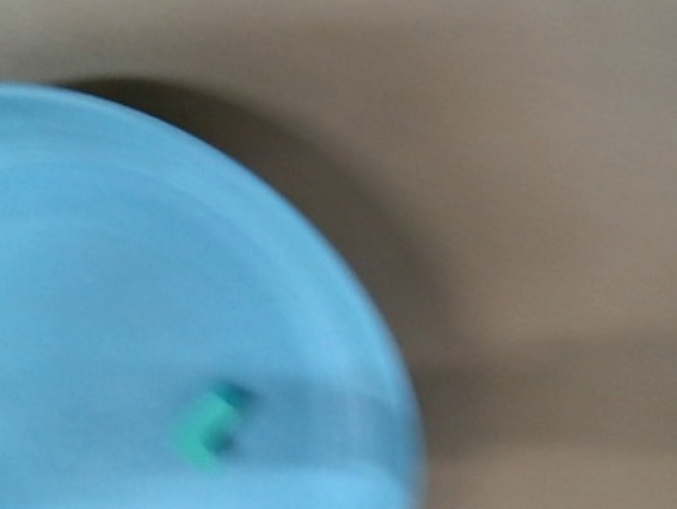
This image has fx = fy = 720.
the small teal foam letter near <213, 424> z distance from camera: 21 cm.
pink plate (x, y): Can't see any pink plate.
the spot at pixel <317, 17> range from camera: 18 cm.
